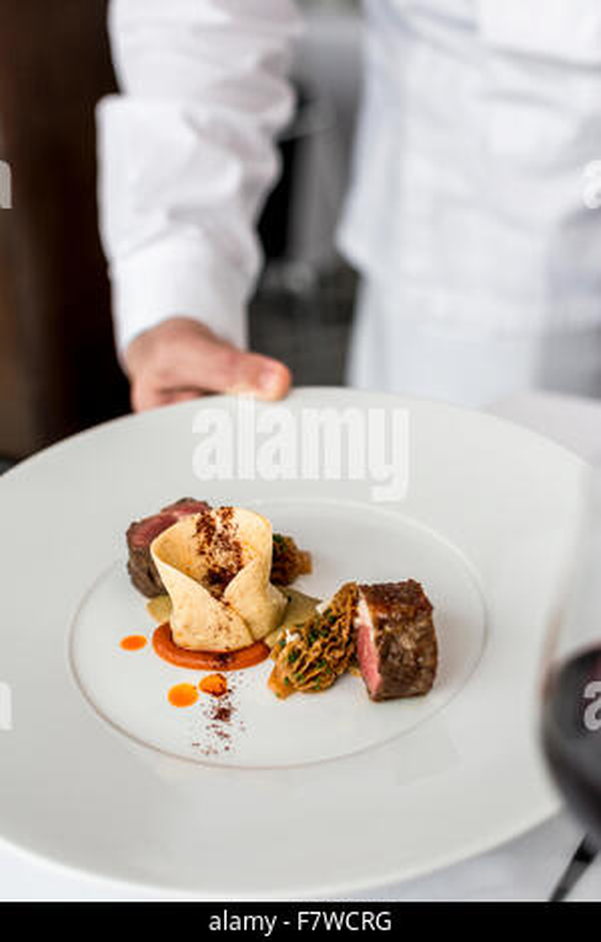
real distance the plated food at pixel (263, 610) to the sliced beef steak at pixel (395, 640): 100 mm
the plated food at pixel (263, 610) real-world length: 165 mm
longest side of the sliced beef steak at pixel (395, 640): 53 mm
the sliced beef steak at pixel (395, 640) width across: 37 mm
